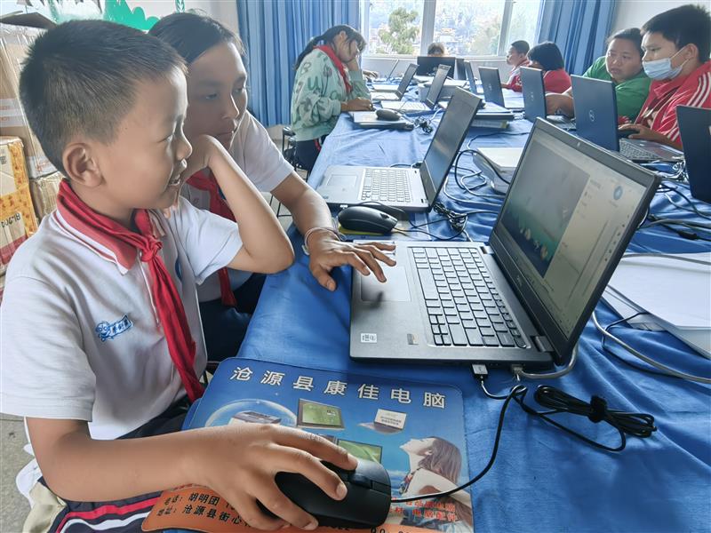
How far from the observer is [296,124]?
8.78ft

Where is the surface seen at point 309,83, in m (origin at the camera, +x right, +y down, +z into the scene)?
(-0.28, -1.11, 2.62)

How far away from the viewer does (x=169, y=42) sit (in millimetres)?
873

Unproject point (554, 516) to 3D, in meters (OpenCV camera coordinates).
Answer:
(0.18, 0.22, 0.39)

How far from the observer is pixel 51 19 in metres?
2.02

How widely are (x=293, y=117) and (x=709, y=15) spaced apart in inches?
84.6

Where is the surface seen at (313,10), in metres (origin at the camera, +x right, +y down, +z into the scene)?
(-0.44, -2.65, 4.46)

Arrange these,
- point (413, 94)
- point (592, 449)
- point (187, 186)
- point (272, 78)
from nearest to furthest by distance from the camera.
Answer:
point (592, 449), point (187, 186), point (413, 94), point (272, 78)

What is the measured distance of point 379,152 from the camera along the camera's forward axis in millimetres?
1681

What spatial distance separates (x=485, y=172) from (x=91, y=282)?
3.68 feet

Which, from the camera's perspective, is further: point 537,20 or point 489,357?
point 537,20

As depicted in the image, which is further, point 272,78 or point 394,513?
point 272,78

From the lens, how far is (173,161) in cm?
60

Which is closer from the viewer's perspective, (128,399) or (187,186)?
(128,399)

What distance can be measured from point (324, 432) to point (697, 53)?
8.01 feet

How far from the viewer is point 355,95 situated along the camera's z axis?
9.91 feet

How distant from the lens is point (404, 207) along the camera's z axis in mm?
1092

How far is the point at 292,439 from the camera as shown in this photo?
1.31ft

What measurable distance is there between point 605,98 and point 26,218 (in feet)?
7.43

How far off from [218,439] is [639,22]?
542 centimetres

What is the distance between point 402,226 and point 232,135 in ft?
1.47

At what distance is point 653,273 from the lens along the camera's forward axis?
756 mm

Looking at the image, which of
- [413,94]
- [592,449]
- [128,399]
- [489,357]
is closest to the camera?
[592,449]
